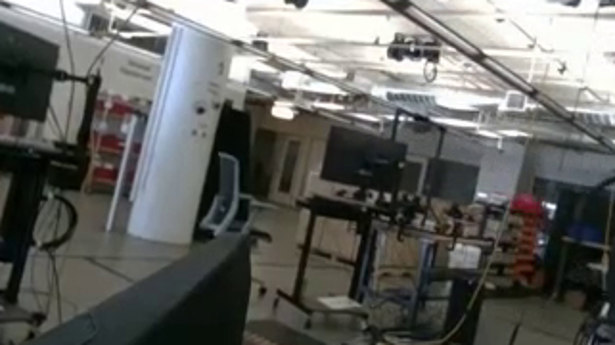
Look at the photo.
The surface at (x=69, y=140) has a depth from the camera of 90.4 in.
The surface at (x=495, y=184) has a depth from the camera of 161.6 in.
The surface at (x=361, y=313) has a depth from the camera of 133.0 in.
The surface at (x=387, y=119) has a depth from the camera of 172.2 in.
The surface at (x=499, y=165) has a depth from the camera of 162.6 in.
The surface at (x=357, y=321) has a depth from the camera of 132.5 in.
